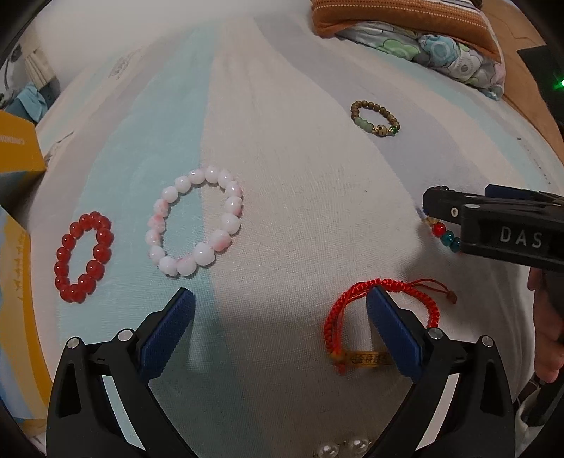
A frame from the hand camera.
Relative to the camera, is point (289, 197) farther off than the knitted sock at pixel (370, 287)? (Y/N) This photo doesn't show any knitted sock.
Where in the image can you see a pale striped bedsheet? (282, 105)
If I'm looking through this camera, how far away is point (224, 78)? about 0.275 m
